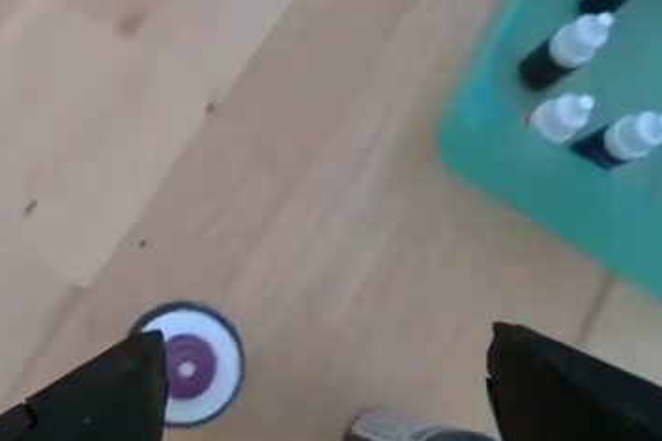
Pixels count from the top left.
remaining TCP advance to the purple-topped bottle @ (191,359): 30 mm
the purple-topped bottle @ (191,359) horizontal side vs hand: left
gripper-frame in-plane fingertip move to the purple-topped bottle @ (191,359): left by 28 mm, then down by 22 mm
